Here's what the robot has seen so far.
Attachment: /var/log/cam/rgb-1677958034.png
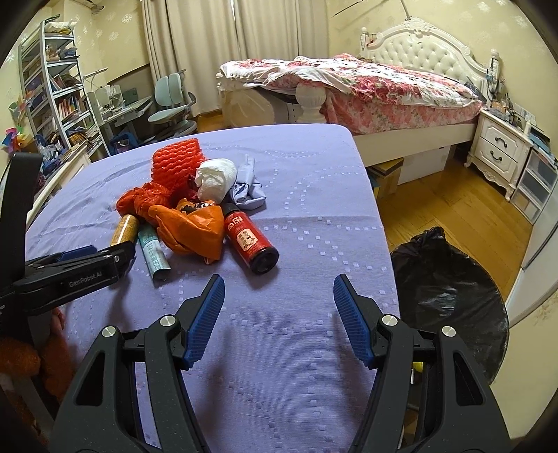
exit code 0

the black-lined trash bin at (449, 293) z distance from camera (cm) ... 27.9
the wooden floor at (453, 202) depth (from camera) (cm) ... 100.0
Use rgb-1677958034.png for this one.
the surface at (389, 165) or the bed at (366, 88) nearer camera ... bed at (366, 88)
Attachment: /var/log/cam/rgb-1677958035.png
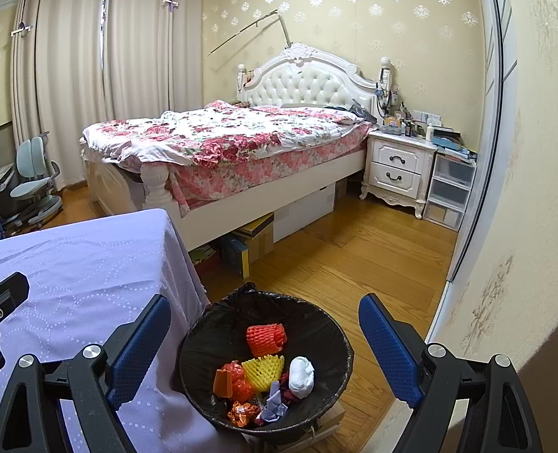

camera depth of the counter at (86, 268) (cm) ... 33.0
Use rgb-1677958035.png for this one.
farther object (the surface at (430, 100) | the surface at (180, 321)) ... surface at (430, 100)
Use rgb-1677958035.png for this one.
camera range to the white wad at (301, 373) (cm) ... 36.9
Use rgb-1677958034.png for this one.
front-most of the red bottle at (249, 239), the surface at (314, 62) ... red bottle at (249, 239)
